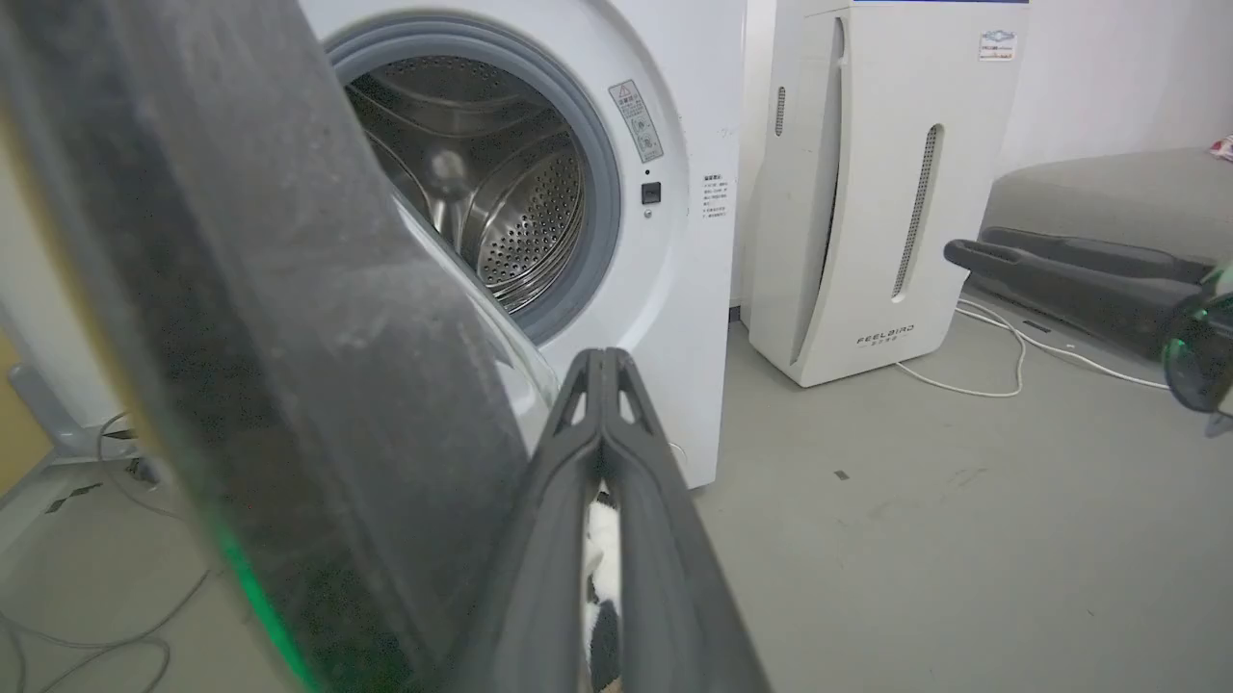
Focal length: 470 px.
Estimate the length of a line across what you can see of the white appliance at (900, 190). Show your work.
Actual span ≈ 41.9 cm
Edge pixels: (762, 173), (986, 201)
Span in the image = √((986 − 762)² + (201 − 173)²) = 226 px
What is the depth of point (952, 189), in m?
0.825
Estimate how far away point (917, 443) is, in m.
0.816
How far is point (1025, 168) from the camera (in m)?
1.188
